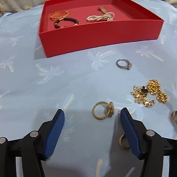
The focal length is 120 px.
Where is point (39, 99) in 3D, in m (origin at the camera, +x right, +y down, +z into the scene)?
(-0.063, 0.014, 0.140)

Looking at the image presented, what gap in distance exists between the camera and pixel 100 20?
25.9 centimetres

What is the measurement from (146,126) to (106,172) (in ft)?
0.212

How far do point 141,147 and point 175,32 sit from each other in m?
0.346

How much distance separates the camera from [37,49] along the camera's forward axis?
0.670 feet

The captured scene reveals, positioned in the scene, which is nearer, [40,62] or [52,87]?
[52,87]

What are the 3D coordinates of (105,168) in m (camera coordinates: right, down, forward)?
(0.015, 0.076, 0.094)

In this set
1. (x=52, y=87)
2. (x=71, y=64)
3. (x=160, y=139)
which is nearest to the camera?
(x=160, y=139)

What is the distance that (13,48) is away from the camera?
215 mm

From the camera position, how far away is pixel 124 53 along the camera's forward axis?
7.37 inches

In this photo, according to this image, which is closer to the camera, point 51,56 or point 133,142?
point 133,142

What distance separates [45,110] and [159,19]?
27.0cm

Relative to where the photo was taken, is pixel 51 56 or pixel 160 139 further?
pixel 51 56

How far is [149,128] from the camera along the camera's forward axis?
0.371 feet

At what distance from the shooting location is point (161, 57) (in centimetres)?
18.1

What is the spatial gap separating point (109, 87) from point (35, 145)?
4.31 inches

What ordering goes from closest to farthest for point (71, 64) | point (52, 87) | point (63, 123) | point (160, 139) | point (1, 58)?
point (160, 139) → point (63, 123) → point (52, 87) → point (71, 64) → point (1, 58)

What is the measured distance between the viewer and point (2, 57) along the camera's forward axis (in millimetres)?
200

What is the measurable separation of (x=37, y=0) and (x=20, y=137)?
1.769ft

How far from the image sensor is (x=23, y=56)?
19.5cm

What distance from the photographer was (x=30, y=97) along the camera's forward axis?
142 mm

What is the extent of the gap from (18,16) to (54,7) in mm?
154

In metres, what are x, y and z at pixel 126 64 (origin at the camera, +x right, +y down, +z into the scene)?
(0.057, -0.036, 0.172)
